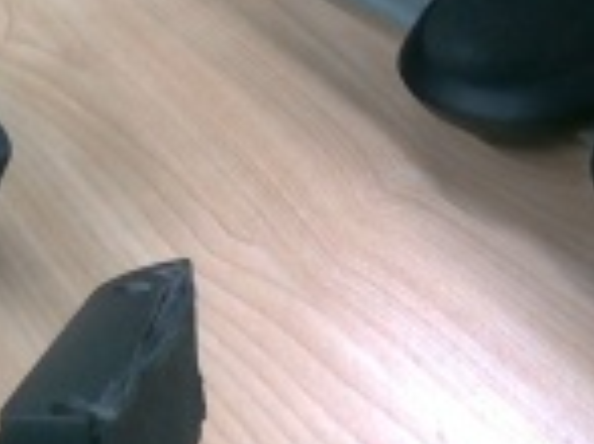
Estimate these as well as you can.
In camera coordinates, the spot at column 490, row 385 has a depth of 24.7 cm.
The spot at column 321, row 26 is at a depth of 38.7 cm.
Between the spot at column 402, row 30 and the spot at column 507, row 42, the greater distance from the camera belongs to the spot at column 402, row 30.
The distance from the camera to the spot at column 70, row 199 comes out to 35.8 cm.
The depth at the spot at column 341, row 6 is 39.4 cm.
